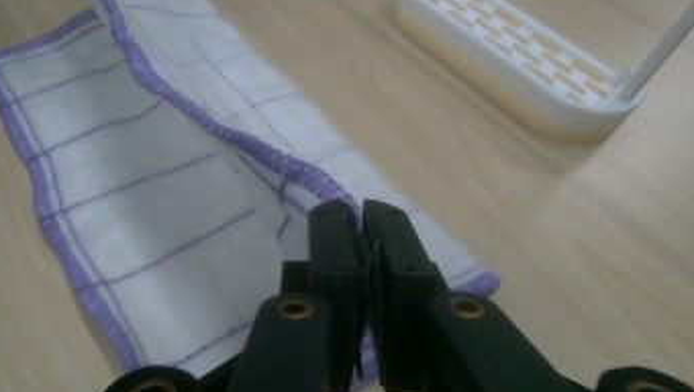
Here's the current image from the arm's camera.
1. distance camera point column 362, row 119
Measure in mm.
250 mm
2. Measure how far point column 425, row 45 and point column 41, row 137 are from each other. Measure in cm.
23.1 cm
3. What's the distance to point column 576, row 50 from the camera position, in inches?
11.3 in
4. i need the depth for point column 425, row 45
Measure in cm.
29.4 cm
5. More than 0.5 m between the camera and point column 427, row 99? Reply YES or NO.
NO
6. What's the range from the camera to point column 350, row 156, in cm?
23.3 cm
